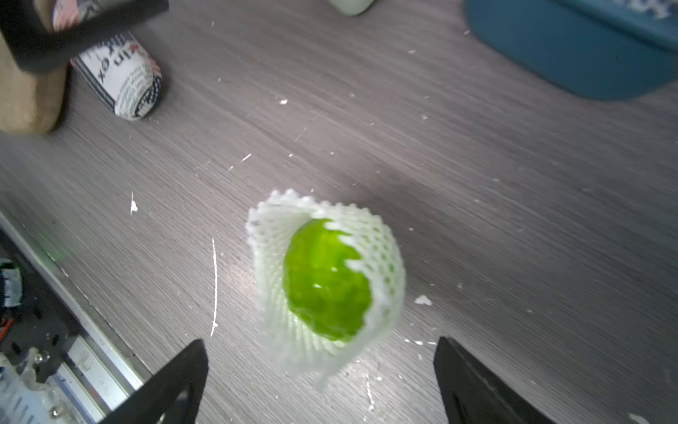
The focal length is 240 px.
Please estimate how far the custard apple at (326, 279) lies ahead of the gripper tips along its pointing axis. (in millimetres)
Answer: 26 millimetres
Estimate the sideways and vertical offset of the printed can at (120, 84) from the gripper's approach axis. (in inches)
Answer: 7.1 inches left, 3.5 inches up
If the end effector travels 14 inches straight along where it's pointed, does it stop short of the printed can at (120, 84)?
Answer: No
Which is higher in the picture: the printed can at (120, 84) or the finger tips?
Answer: The printed can at (120, 84)
